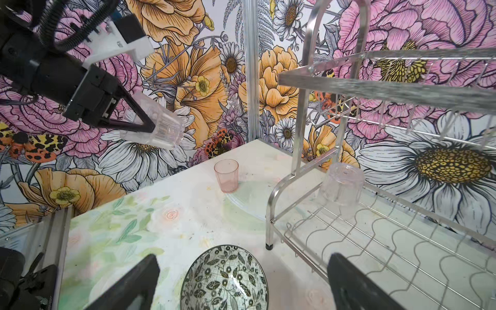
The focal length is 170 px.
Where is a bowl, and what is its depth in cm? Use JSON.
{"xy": [224, 283], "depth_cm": 28.0}
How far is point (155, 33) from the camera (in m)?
0.505
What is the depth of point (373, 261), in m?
0.349
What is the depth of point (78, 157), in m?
0.507
